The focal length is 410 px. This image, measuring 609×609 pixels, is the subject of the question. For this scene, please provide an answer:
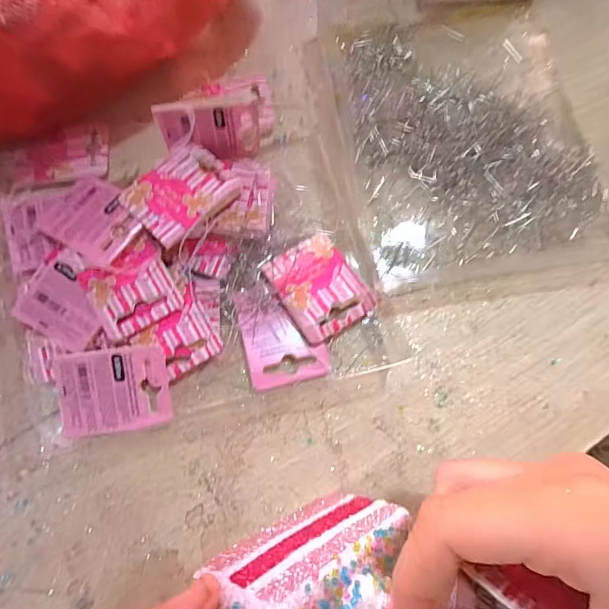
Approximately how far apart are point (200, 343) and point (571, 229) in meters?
0.23

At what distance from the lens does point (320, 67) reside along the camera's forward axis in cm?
28.9

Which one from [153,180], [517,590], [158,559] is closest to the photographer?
[517,590]

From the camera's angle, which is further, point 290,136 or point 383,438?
point 290,136

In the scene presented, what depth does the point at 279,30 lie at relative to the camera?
0.30 metres

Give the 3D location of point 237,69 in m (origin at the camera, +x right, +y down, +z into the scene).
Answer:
(-0.047, -0.166, 0.290)

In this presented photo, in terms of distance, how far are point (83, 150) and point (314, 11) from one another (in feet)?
0.62

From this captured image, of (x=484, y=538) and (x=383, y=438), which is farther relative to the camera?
(x=383, y=438)

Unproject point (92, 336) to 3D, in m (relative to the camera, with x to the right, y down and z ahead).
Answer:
(-0.119, 0.018, 0.230)

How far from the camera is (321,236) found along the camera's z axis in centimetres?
25.2

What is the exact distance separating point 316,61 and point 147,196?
158 mm

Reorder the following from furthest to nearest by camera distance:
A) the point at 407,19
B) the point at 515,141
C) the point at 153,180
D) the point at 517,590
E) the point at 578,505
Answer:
the point at 407,19 → the point at 515,141 → the point at 153,180 → the point at 517,590 → the point at 578,505

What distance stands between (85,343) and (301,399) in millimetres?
124

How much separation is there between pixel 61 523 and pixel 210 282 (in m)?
0.15

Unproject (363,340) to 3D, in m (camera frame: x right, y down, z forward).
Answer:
(0.034, 0.021, 0.241)

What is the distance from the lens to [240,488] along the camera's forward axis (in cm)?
22.1

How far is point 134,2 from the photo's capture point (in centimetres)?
22.9

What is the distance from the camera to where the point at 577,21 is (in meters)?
0.30

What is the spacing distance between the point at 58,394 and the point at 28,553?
3.21 inches

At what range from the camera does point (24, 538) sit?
216mm

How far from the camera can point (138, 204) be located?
23.4 cm

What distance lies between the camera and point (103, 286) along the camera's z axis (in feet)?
0.76
